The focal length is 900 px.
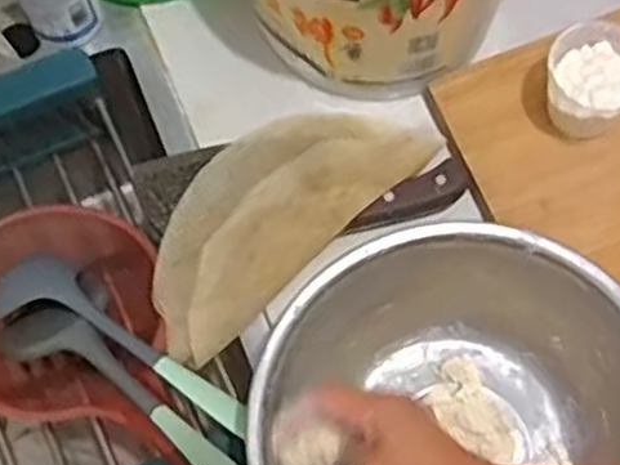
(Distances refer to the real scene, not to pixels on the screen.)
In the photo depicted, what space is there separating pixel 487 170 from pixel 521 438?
0.20 m

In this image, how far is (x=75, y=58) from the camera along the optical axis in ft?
2.52

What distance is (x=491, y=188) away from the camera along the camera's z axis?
67.4 centimetres

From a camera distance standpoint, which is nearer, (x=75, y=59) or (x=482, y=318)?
(x=482, y=318)

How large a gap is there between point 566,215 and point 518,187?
0.04 metres

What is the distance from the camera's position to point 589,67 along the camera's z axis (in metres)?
0.67

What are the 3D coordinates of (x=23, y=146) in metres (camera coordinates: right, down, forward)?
(-0.246, -0.071, 0.804)

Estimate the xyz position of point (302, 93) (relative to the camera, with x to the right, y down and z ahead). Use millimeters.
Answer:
(-5, -109, 738)

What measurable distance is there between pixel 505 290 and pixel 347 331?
113 millimetres

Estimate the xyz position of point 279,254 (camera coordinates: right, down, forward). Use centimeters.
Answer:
(-2.2, 1.7, 65.8)

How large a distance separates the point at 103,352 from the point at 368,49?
0.949ft

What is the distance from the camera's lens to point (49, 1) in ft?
2.36

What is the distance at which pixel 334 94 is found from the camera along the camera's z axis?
29.07 inches

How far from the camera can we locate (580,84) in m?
0.66

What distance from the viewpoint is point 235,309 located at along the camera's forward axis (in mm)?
649

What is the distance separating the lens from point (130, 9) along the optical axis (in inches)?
30.75

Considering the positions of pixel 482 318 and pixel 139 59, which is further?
pixel 139 59

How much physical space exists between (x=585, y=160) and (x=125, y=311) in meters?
0.39

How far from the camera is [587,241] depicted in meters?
0.66

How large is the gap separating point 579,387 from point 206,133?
13.67 inches
